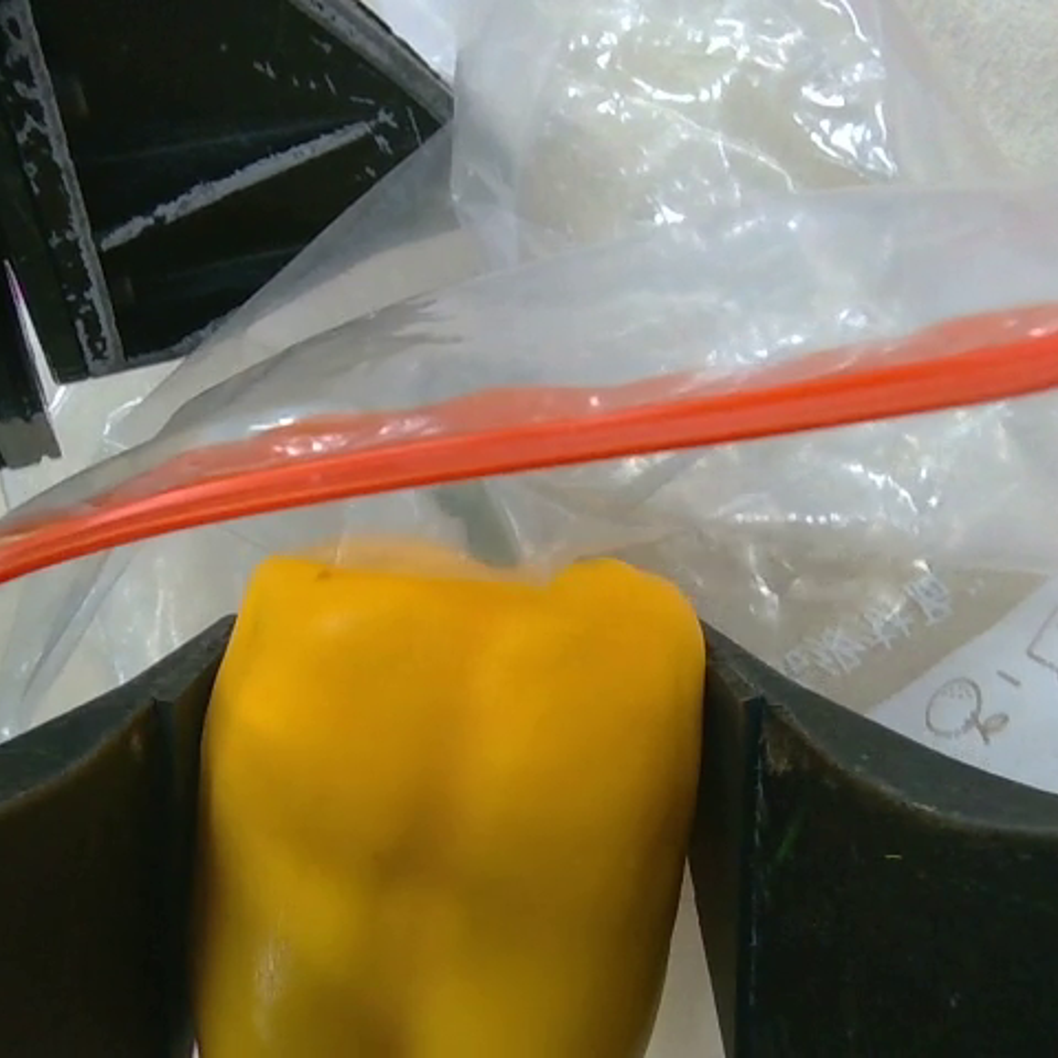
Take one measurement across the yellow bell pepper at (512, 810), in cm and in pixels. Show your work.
Real size ~ 6.0 cm
Endpoints: (201, 796), (690, 819)
Apparent size = sqrt((690 - 201)**2 + (819 - 796)**2) = 490 px
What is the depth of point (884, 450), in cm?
14.0
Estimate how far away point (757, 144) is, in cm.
15.4
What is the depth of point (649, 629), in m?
0.106
